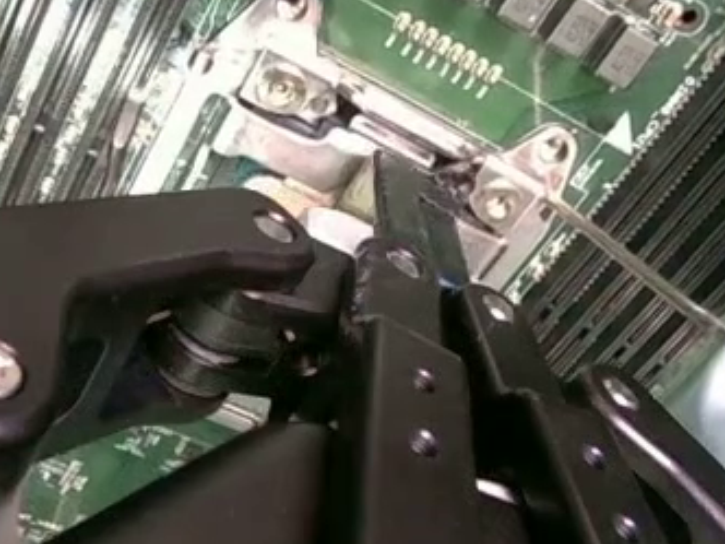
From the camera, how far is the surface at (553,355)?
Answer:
~19.0 cm
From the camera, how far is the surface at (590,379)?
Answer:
~12.1 cm
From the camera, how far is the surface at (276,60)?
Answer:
~14.7 cm
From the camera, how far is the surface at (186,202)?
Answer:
~10.7 cm
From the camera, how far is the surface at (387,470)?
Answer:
~7.7 cm
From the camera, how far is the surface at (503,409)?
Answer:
~10.4 cm
